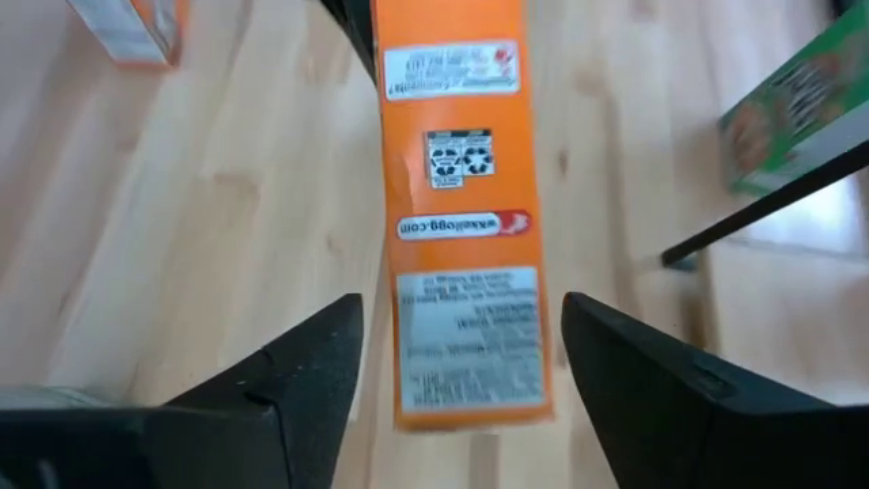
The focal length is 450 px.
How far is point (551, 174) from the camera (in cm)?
33.5
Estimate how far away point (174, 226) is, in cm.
28.7
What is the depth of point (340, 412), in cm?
8.7
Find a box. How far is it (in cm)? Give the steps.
Position in the image: (462, 204)
Edges: (386, 216), (538, 208)
Size in the image = √((538 - 386)² + (216 - 208)²) = 152 px
Real size ≈ 4.0 cm
Depth = focal length · real size / size in the image = 450 · 4.0 / 152 = 11.8 cm
